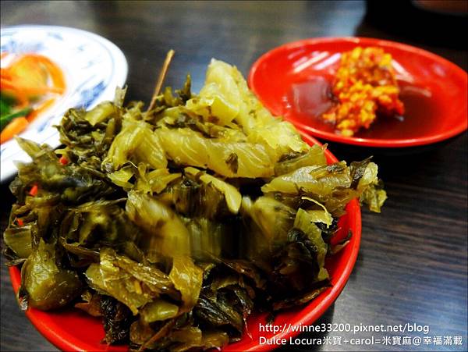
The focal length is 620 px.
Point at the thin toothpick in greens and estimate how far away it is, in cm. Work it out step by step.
Pixel: (161, 79)
Endpoints: (147, 113), (171, 49)
Apparent size = sqrt((171 - 147)**2 + (113 - 49)**2) = 68 px
Real size ~ 2.5 cm
Distance = focal length * real size / apparent size = 620 * 2.5 / 68 = 22.8 cm
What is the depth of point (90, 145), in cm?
20.2
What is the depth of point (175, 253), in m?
0.179
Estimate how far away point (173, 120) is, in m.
0.203
